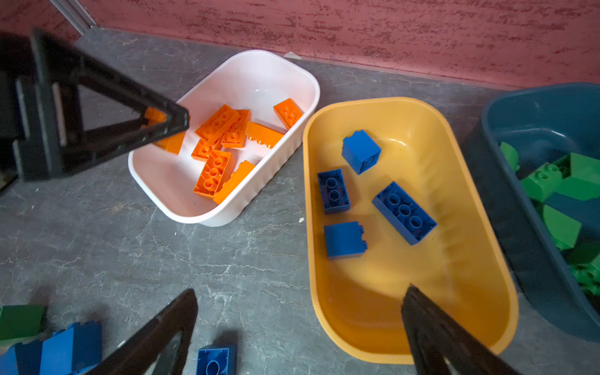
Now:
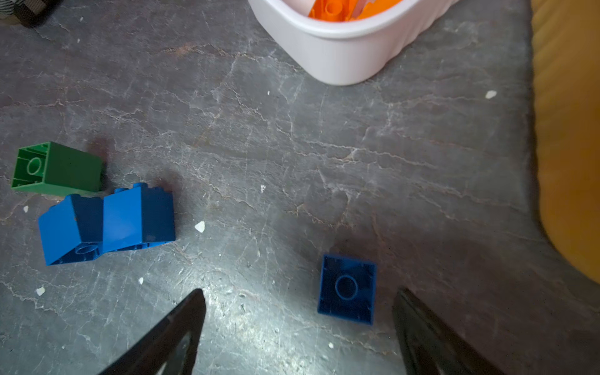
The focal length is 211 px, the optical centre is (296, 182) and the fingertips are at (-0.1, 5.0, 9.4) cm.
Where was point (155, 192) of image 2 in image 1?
[86, 327]
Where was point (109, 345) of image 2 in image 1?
out of view
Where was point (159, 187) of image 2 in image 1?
[90, 321]
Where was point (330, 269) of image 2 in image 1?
[202, 359]
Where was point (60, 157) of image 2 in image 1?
[8, 316]
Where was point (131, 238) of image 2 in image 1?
[62, 370]
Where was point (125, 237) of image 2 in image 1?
[57, 371]
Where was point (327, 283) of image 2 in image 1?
[202, 369]
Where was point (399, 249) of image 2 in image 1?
[254, 331]
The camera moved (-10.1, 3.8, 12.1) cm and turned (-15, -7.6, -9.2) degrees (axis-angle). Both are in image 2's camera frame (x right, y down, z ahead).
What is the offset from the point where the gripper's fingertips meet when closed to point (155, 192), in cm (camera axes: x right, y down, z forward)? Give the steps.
Same point in image 1: (86, 327)
Lens distortion: small, but non-square pixels can throw off triangulation
Depth by eye ≈ 16.5 cm
Right of the camera = (x - centre x) * depth / focal length = (155 - 296) * 16.5 / 211 = -11.0 cm
Down from the camera = (y - centre y) * depth / focal length = (192 - 182) * 16.5 / 211 = 0.8 cm
From the fingertips = (right, down, depth) - fingertips = (-11.0, 0.8, 16.5) - (-0.1, 5.0, 9.4) = (-10.9, -4.2, 7.1) cm
If I closed now, would that point be between the fingertips? no
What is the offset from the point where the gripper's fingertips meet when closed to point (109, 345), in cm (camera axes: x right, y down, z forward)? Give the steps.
Same point in image 1: out of view, so can't triangulate
Depth by eye ≈ 16.6 cm
Right of the camera ≈ -14.7 cm
Down from the camera ≈ 12.1 cm
From the fingertips = (right, down, depth) - fingertips = (-14.7, 12.1, 16.6) - (-0.1, 5.0, 9.4) = (-14.6, 7.1, 7.2) cm
If I closed now, would that point be between the fingertips? no
